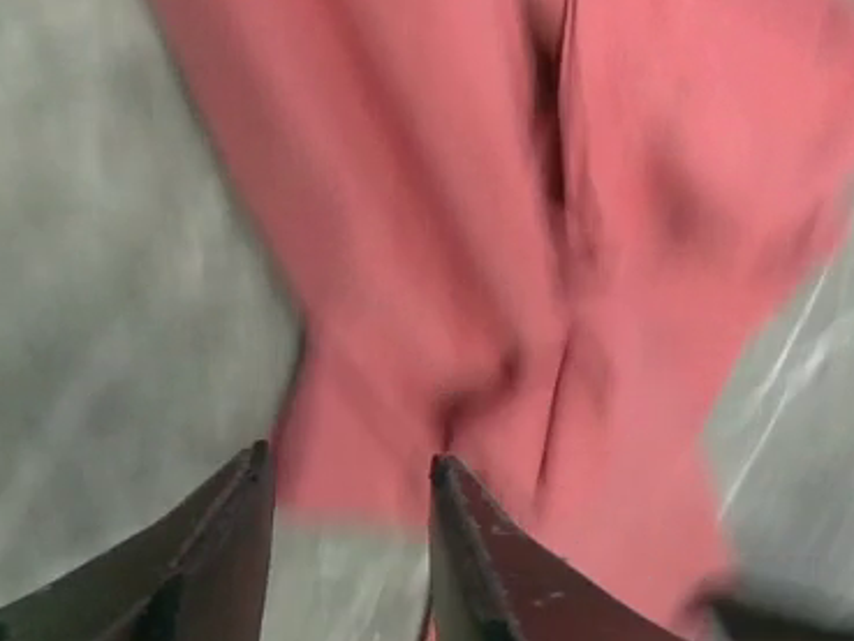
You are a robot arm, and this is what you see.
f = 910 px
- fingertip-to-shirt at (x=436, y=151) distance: 5 in
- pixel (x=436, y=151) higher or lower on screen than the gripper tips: higher
